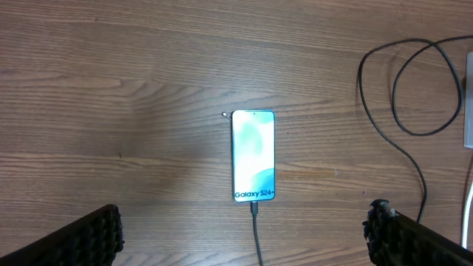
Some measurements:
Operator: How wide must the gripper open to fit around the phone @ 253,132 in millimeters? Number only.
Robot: 73
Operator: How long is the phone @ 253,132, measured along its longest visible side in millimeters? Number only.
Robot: 157
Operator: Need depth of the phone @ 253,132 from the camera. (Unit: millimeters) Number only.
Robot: 413
